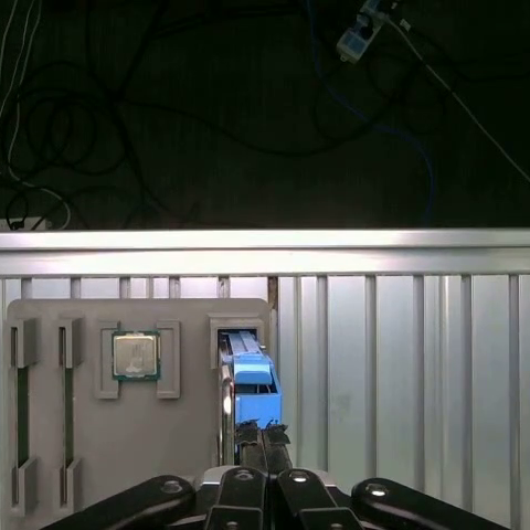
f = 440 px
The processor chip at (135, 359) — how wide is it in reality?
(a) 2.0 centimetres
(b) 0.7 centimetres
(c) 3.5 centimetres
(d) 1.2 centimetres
c
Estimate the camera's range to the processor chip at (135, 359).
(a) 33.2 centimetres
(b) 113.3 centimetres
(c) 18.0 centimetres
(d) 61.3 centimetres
a
